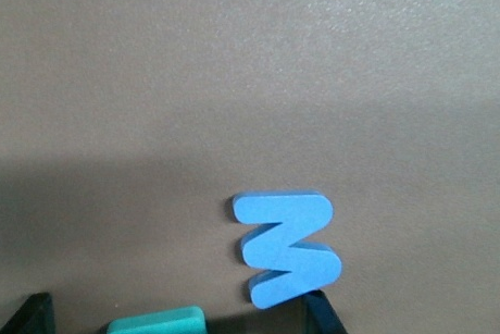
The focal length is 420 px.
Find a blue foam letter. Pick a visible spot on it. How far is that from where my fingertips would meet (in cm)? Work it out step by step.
Where the fingertips would meet: pixel (179, 297), depth ≈ 16.4 cm
Blue foam letter: pixel (304, 267), depth ≈ 13.8 cm
Ahead = object depth − fingertip depth = 13.8 − 16.4 = -2.6 cm
Right of the fingertips ≈ 4.3 cm
Down from the fingertips ≈ -1.9 cm
Distance = √(ahead² + right² + down²) = √((-2.6)² + 4.3² + (-1.9)²) = 5.4 cm
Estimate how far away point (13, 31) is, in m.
0.135
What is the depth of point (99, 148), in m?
0.139
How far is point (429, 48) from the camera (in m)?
0.139
